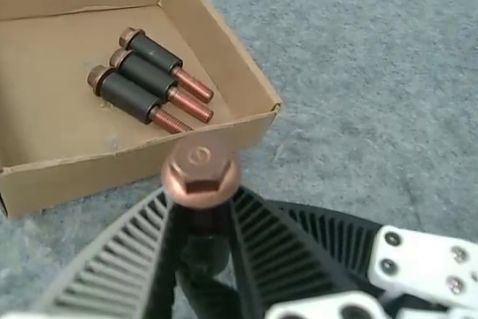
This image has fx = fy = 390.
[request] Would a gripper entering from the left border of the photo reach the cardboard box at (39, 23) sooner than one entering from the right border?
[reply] yes
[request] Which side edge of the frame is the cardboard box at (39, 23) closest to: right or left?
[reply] left
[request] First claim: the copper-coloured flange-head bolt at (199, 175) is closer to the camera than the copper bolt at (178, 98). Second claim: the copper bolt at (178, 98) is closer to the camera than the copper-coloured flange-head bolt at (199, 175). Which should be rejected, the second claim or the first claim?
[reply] the second claim
